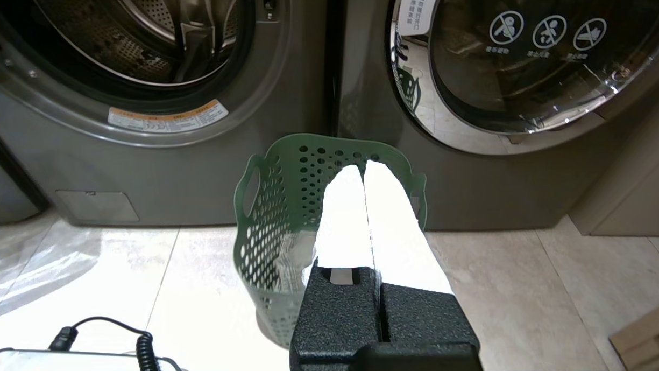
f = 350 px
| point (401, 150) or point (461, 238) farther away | point (461, 238) |
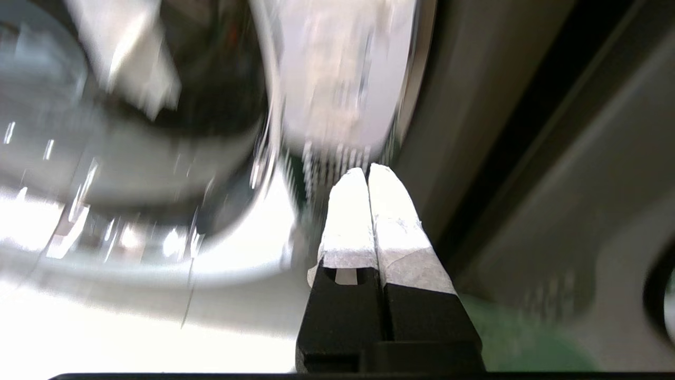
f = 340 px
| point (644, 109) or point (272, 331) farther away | point (272, 331) |
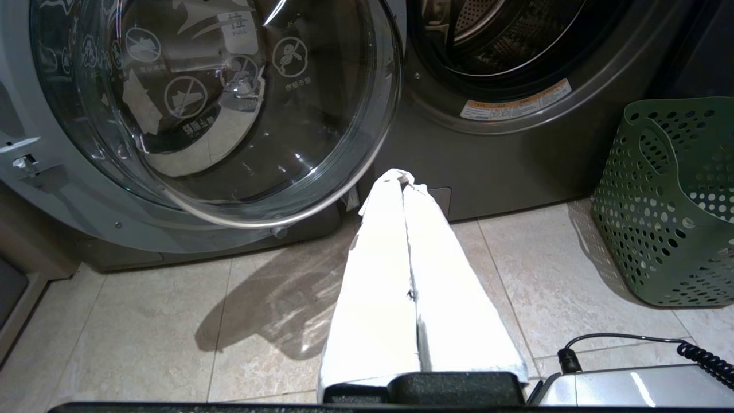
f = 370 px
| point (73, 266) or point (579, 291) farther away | point (73, 266) |
